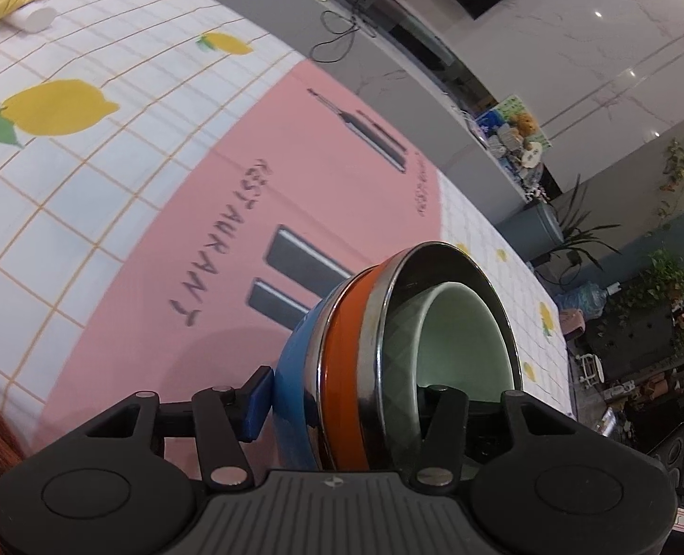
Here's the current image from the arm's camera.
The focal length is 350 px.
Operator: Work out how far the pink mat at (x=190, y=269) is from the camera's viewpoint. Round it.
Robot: Roughly 0.22 m.
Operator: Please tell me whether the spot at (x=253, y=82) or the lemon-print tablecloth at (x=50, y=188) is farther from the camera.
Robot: The spot at (x=253, y=82).
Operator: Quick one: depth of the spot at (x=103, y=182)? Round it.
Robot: Roughly 0.19 m.
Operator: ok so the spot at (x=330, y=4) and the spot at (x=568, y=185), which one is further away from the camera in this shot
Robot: The spot at (x=568, y=185).
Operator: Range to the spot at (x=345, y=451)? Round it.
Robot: Roughly 0.10 m.
